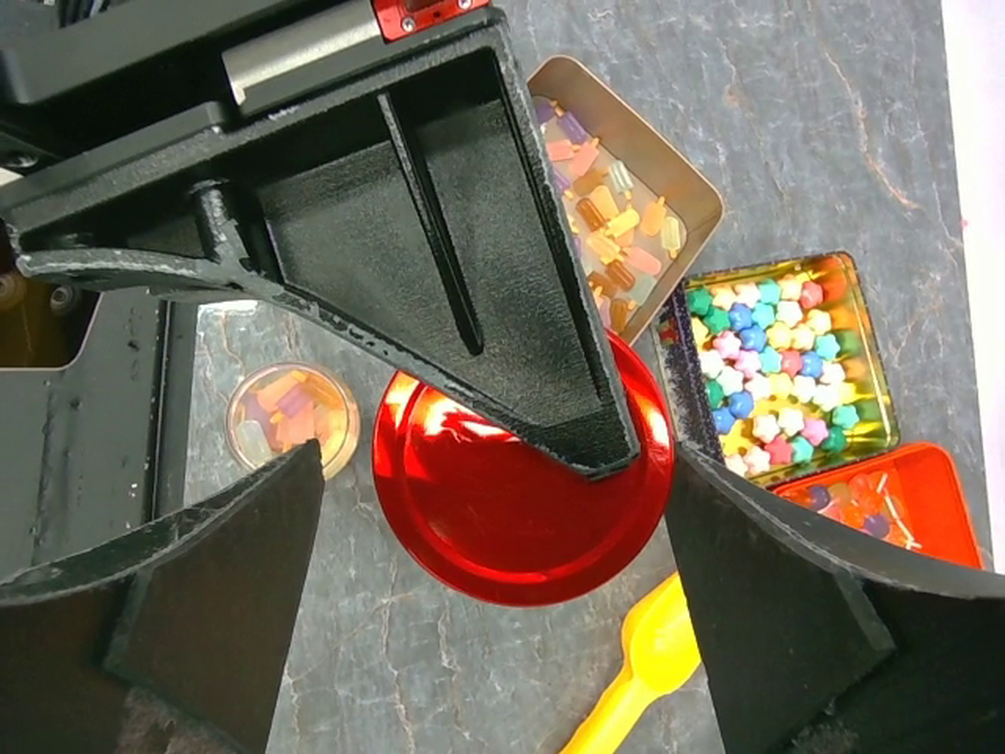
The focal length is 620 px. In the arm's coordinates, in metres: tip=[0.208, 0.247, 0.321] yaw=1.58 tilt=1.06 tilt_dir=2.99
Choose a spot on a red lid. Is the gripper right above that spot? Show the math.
Red lid: at (493, 517)
Where the gripper would land: (491, 464)
Gap right in the image ≈ -0.005 m
Gap up in the image ≈ -0.012 m
Image right, in the arm's axes = (cos(yaw), sin(yaw)) = (cos(1.58), sin(1.58)) = (-0.009, 1.000)
Image up, in the arm's axes = (-sin(yaw), cos(yaw)) = (-1.000, -0.009)
Move = gap right × image right + gap up × image up = -0.005 × (-0.009, 1.000) + (-0.012) × (-1.000, -0.009) = (0.012, -0.005) m
New position = tip + move = (0.208, 0.247) + (0.012, -0.005) = (0.220, 0.242) m
Length of the move = √(0.012² + (-0.005)²) = 0.013 m
Lined up (within 0.02 m)? 0.013 < 0.02, so yes
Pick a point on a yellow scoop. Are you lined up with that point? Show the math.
Yellow scoop: at (657, 635)
Where the gripper would land: (491, 464)
Gap right in the image ≈ 0.192 m
Gap up in the image ≈ -0.112 m
Image right, in the arm's axes = (cos(yaw), sin(yaw)) = (cos(1.58), sin(1.58)) = (-0.009, 1.000)
Image up, in the arm's axes = (-sin(yaw), cos(yaw)) = (-1.000, -0.009)
Move = gap right × image right + gap up × image up = 0.192 × (-0.009, 1.000) + (-0.112) × (-1.000, -0.009) = (0.110, 0.193) m
New position = tip + move = (0.208, 0.247) + (0.110, 0.193) = (0.318, 0.440) m
Length of the move = √(0.110² + 0.193²) = 0.222 m
Lined up (within 0.02 m)? 0.222 ≥ 0.02, so no
